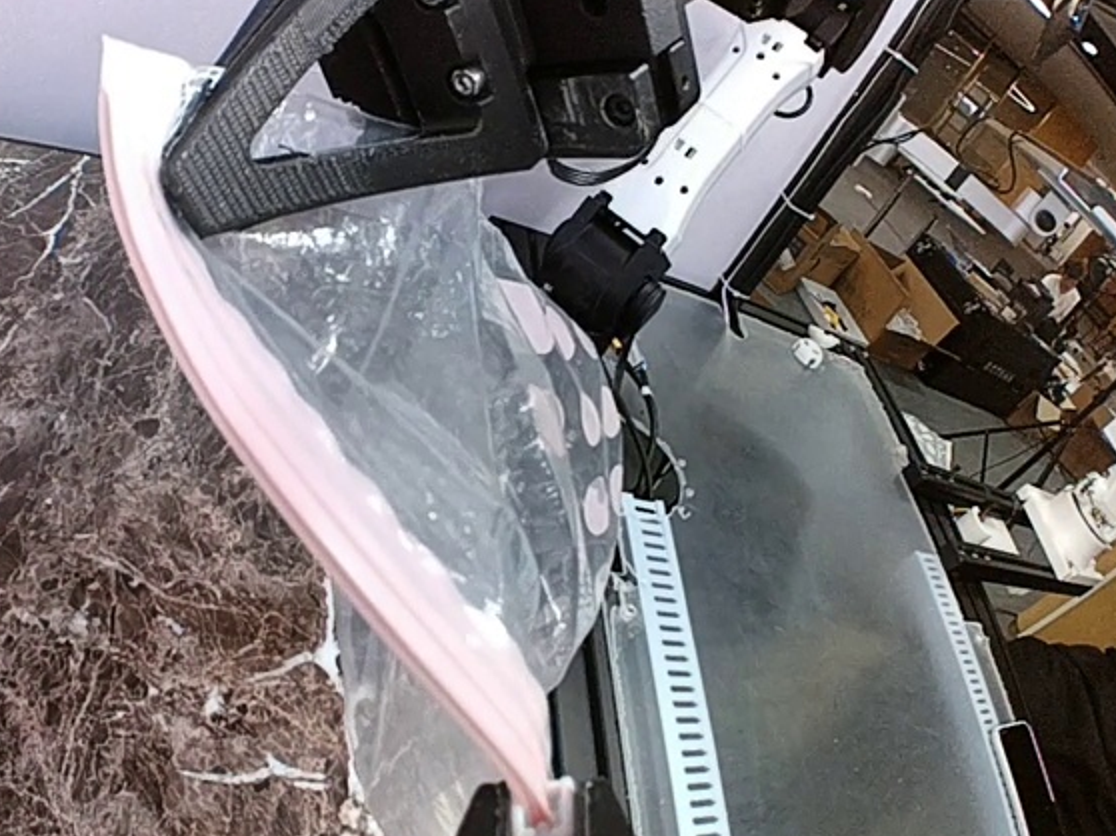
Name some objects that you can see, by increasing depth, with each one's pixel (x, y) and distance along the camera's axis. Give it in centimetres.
1. cardboard box: [877, 285], 296.6 cm
2. cardboard box: [823, 261], 304.7 cm
3. cardboard box: [1035, 409], 334.0 cm

